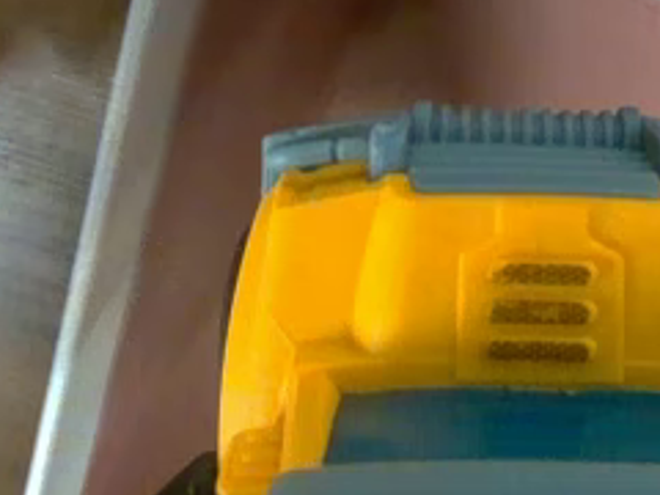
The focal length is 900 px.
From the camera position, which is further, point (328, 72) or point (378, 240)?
point (328, 72)

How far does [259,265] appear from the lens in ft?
0.28

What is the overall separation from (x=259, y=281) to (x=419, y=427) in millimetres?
21

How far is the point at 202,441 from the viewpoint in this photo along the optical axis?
0.22 metres

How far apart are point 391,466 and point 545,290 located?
2.1 centimetres

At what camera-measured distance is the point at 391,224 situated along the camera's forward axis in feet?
0.27

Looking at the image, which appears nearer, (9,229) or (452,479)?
(452,479)

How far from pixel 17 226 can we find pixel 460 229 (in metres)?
0.17

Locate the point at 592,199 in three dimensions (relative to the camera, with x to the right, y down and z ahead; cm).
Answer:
(2.4, -0.4, 7.8)

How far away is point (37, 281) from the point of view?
229mm

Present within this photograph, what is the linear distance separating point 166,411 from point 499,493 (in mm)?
168

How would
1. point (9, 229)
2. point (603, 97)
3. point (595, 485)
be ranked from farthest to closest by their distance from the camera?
point (9, 229)
point (603, 97)
point (595, 485)

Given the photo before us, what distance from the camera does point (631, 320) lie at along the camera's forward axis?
7.7cm

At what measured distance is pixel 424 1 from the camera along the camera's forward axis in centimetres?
18.3

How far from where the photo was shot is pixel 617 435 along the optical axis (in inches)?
2.92

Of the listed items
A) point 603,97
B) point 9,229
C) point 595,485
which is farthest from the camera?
point 9,229

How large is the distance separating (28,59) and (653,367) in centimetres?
17.6

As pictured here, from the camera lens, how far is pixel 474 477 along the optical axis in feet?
0.22

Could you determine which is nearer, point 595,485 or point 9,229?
point 595,485

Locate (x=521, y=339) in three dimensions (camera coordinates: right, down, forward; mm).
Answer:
(17, 8, 78)

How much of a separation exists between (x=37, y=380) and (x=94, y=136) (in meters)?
0.06

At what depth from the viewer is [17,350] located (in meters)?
0.23

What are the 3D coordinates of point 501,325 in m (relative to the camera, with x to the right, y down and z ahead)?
(0.015, 0.007, 0.078)
